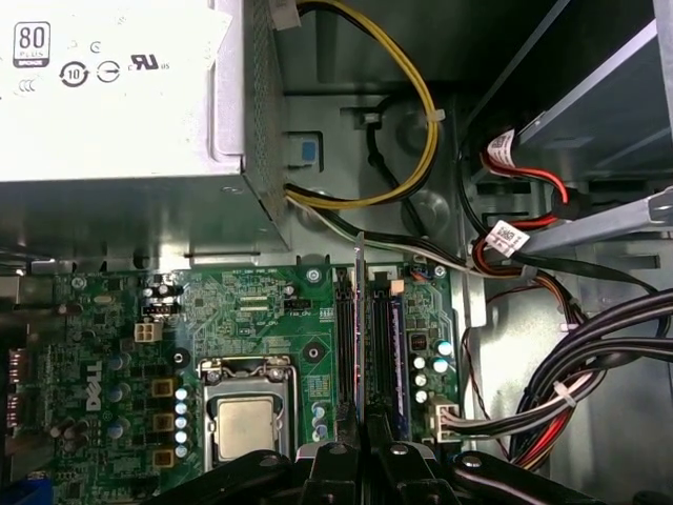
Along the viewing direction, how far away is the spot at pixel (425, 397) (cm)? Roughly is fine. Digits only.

22

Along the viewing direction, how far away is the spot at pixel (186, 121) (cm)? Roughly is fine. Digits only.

10

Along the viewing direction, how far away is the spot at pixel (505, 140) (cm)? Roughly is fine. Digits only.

19

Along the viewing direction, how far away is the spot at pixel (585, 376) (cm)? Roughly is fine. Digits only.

18

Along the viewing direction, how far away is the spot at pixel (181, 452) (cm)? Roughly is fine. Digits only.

22

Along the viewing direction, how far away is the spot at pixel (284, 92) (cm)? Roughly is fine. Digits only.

26

